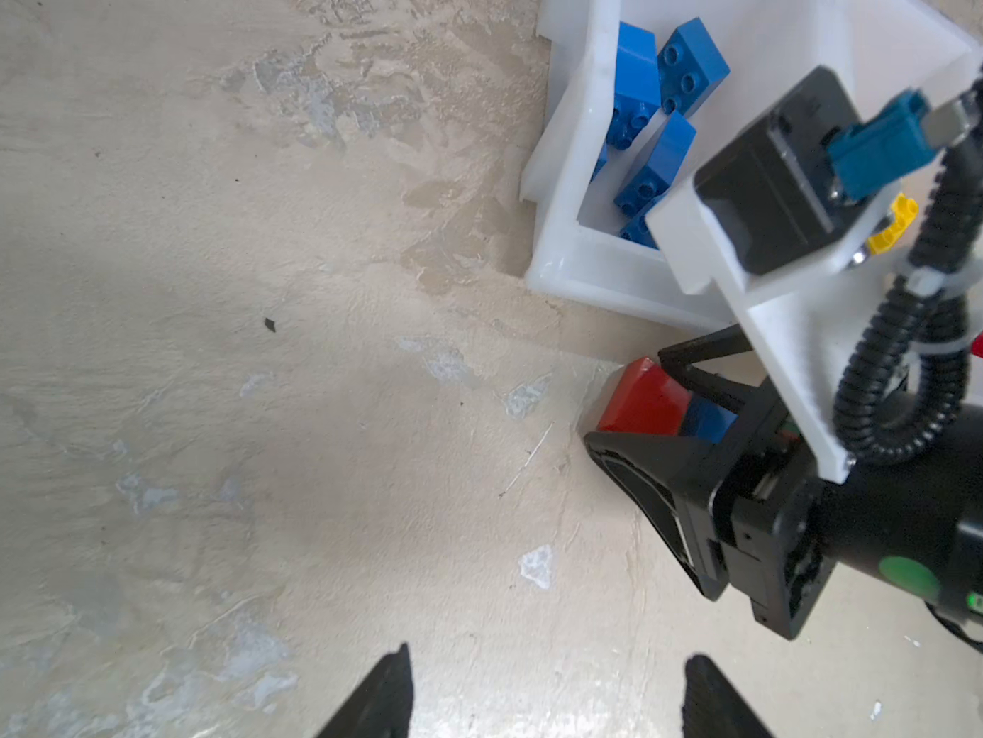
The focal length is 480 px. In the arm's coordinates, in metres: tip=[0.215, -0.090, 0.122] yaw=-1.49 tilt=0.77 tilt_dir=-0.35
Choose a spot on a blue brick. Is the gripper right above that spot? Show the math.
Blue brick: at (655, 167)
Where the gripper would land: (441, 606)
Error right in the picture: about 0.085 m
Error up in the picture: about 0.188 m
Picture right, in the arm's axes = (cos(yaw), sin(yaw)) = (cos(-1.49), sin(-1.49)) = (0.081, -0.997)
Picture up, in the arm's axes = (-sin(yaw), cos(yaw)) = (0.997, 0.081)
Move = error right * picture right + error up * picture up = 0.085 * (0.081, -0.997) + 0.188 * (0.997, 0.081) = (0.194, -0.070) m
New position = tip + move = (0.215, -0.090) + (0.194, -0.070) = (0.409, -0.160) m
Distance to move = sqrt(0.194^2 + (-0.070)^2) = 0.206 m
Lined up (within 0.02 m)? 0.206 >= 0.02, so no
